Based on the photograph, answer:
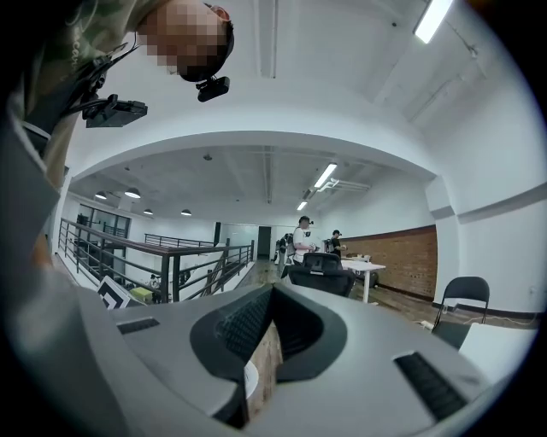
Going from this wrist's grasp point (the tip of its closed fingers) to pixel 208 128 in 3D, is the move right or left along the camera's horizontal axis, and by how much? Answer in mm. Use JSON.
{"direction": "left", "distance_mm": 646}

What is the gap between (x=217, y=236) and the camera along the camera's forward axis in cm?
521.3

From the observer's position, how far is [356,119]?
3.816ft

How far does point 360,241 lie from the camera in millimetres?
3455

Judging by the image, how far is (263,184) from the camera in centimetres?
472.2

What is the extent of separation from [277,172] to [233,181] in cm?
162.2

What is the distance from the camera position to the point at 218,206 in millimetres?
5363

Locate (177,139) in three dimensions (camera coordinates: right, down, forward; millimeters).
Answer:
(-1030, -826, 1068)

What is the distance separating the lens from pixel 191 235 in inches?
195.87

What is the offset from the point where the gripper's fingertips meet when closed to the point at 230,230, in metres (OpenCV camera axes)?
(-1.862, 0.595, 5.318)

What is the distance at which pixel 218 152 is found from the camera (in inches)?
113.72

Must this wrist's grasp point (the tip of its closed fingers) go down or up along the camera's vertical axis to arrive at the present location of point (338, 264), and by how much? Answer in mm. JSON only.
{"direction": "down", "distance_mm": 302}

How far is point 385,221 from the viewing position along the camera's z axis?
2526 mm

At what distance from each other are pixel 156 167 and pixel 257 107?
13.780 ft

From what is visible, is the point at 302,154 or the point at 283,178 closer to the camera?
the point at 302,154

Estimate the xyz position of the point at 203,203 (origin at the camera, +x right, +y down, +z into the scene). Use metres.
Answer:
(-3.103, -0.563, 5.329)

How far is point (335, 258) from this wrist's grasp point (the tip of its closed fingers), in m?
0.916

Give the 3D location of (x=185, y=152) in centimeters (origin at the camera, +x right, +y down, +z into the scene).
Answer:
(-230.4, -167.2, 276.8)

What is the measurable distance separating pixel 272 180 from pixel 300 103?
301.0 centimetres

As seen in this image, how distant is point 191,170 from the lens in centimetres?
356.5

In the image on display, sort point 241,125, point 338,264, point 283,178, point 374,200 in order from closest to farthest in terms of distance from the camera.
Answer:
point 338,264 < point 241,125 < point 374,200 < point 283,178

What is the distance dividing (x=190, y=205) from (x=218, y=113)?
518.3 cm

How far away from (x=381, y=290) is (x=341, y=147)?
3.208 meters

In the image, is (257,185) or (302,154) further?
(257,185)

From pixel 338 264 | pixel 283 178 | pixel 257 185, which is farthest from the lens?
pixel 257 185

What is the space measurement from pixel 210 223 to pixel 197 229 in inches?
24.84

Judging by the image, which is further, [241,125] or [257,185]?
[257,185]
